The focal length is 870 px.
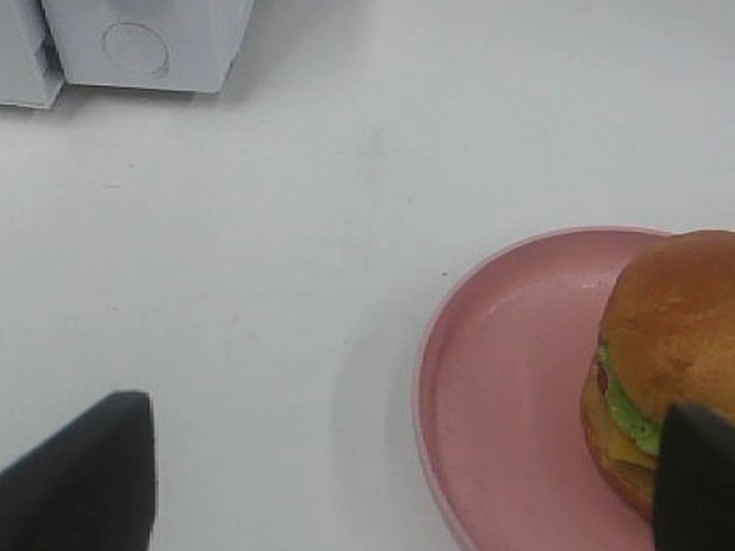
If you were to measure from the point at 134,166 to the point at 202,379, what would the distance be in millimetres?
151

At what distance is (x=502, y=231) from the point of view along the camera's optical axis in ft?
1.549

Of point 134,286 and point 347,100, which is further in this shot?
point 347,100

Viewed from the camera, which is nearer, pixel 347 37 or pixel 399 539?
pixel 399 539

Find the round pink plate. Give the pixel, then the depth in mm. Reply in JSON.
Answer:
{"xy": [502, 438], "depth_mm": 387}

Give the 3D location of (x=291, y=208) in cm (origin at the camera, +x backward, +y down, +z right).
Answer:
(-48.1, -3.7, -4.2)

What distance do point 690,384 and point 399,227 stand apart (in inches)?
7.91

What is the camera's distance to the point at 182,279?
1.475ft

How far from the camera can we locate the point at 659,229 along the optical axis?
474 millimetres

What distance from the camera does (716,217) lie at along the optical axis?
0.480m

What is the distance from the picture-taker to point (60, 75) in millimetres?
520

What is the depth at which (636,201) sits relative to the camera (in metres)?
0.487

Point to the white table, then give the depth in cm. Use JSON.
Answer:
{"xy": [432, 105], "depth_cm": 53.8}

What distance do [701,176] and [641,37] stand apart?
5.36 inches

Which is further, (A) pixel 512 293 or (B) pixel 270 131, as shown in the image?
(B) pixel 270 131

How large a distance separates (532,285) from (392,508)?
0.135 meters

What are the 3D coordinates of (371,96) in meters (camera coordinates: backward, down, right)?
(-0.542, -0.112, 0.003)

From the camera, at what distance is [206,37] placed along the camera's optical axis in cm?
48.3

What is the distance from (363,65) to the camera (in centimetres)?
56.1
